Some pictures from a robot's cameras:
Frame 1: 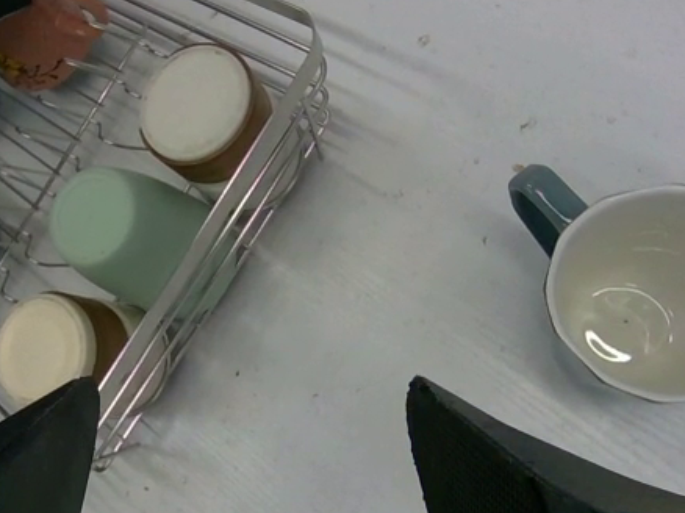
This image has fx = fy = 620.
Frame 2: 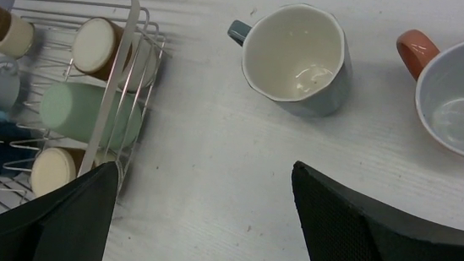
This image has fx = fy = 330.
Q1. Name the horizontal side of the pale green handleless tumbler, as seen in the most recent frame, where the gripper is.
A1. Right

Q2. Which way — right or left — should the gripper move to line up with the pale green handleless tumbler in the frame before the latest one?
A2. Left

